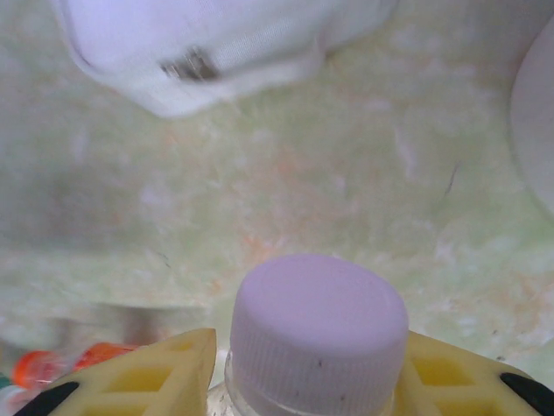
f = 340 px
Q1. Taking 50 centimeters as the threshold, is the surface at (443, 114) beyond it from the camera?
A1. No

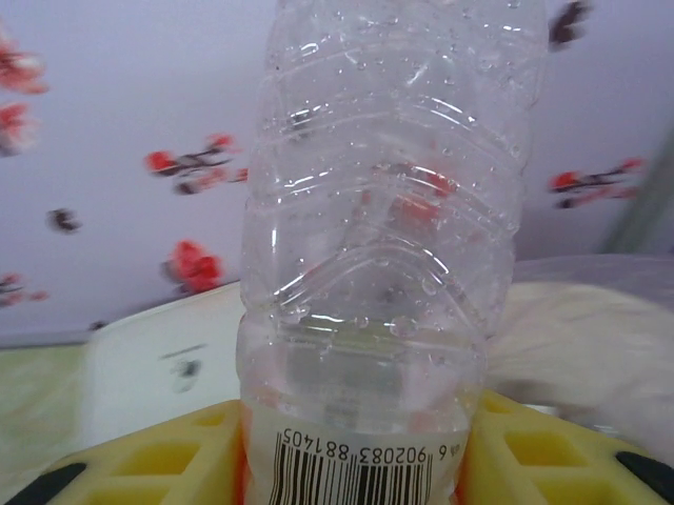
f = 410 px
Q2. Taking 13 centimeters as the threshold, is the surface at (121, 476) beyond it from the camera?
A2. No

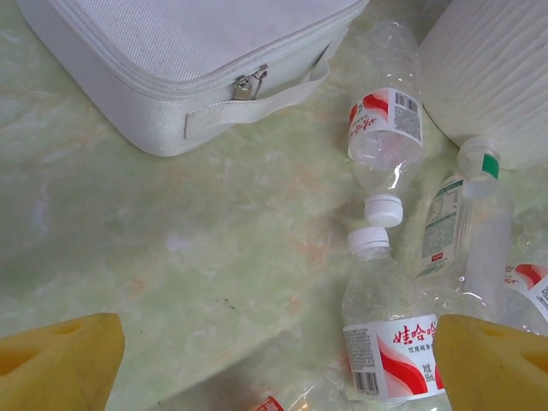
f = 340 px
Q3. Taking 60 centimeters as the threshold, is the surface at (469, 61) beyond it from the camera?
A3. No

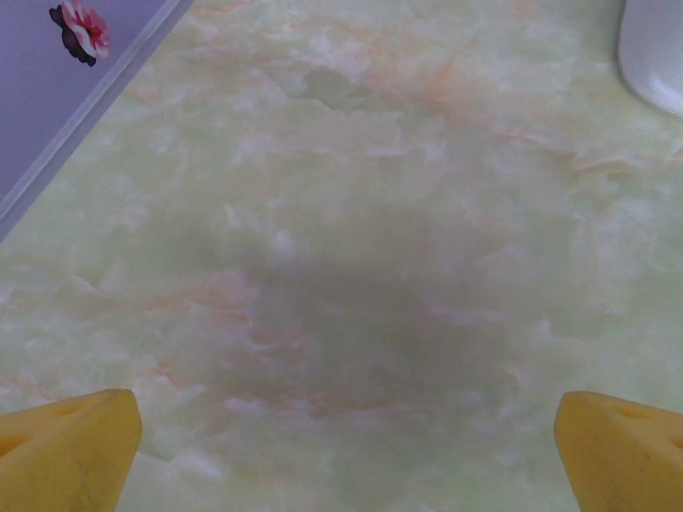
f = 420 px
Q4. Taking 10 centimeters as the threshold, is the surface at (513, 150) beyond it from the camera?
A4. Yes

